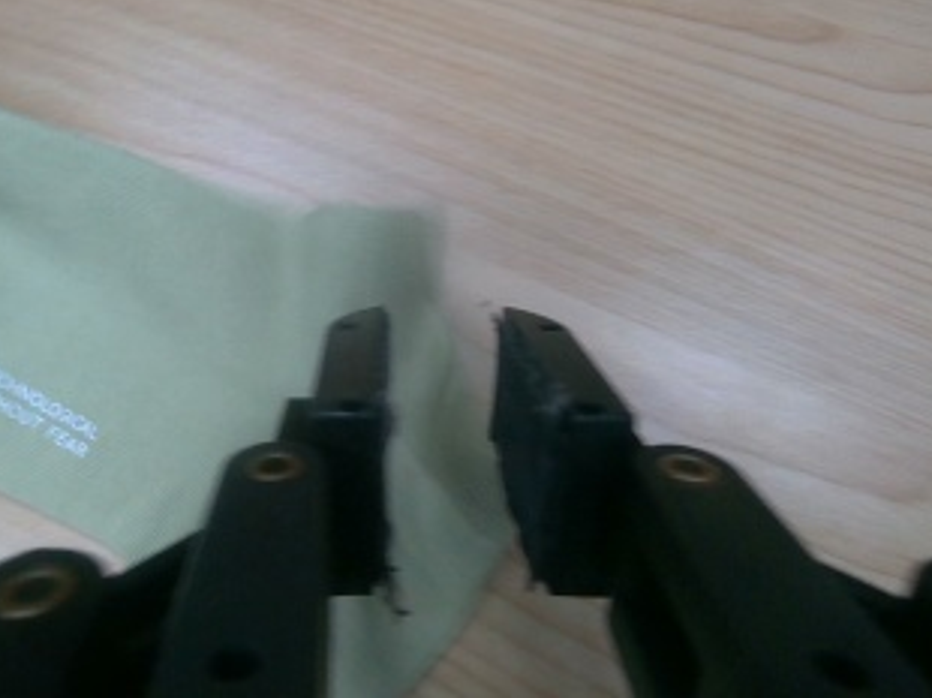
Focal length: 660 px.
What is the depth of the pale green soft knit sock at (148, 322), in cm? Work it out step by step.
Actual size ≈ 7.7 cm
Opposite edges: (41, 511), (223, 192)
Apparent size = √((223 - 41)² + (511 - 192)²) = 367 px
Distance from the camera = focal length · actual size / apparent size = 660 · 7.7 / 367 = 13.8 cm
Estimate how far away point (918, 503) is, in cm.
12.9
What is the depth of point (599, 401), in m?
0.076
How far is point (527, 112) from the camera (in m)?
0.159
